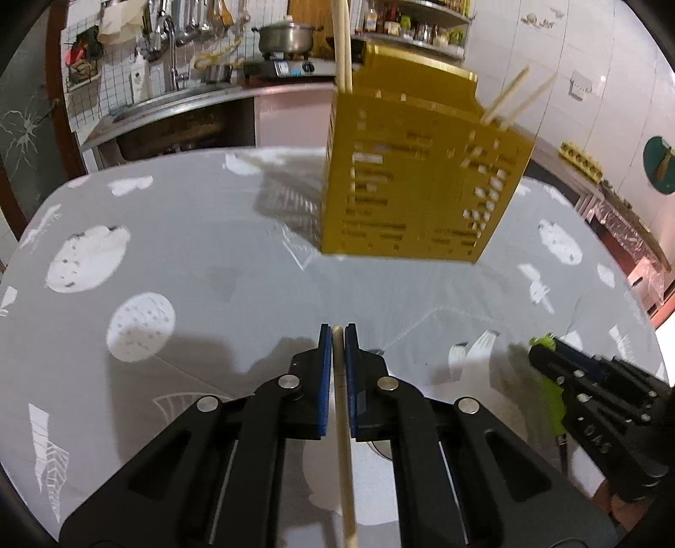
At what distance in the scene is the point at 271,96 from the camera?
780 millimetres

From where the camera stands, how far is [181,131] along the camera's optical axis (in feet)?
2.286

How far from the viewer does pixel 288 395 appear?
0.064m

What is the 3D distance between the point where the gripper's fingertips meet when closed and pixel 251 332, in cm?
6.2

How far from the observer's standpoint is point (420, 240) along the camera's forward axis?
0.680ft

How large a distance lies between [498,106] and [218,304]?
285 millimetres

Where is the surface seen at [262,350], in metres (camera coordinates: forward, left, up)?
(0.151, 0.046, -0.051)

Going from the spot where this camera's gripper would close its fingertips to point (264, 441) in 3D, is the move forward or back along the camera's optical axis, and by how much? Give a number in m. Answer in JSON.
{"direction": "back", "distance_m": 0.084}

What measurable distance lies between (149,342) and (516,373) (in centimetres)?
26.5

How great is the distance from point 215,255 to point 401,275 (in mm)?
152

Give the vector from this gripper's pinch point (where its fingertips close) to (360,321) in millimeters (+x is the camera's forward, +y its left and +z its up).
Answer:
(43, -16, -1)

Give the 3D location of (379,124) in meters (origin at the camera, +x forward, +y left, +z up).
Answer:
(0.136, -0.025, 0.085)

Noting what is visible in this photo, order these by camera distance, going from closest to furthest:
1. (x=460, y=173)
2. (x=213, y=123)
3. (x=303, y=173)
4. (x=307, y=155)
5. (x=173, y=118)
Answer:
(x=460, y=173), (x=303, y=173), (x=307, y=155), (x=173, y=118), (x=213, y=123)

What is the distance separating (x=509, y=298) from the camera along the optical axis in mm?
202

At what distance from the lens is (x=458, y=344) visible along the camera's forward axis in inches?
6.60

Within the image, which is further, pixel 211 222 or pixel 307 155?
pixel 307 155

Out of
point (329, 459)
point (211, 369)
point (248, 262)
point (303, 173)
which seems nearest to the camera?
point (329, 459)

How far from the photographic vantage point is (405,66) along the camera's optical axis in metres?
0.161

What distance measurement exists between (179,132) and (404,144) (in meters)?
0.898

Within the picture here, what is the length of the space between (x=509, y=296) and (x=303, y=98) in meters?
1.021

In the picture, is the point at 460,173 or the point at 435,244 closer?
the point at 460,173

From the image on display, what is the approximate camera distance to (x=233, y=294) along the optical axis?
0.174 metres

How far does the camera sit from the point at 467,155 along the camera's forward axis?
15.0 centimetres

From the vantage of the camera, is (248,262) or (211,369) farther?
(248,262)

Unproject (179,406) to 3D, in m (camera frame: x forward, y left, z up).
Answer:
(0.117, 0.093, -0.081)

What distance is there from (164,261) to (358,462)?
0.667 feet

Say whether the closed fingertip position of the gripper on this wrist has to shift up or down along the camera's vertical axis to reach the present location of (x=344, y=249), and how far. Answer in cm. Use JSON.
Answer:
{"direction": "up", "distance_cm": 5.0}
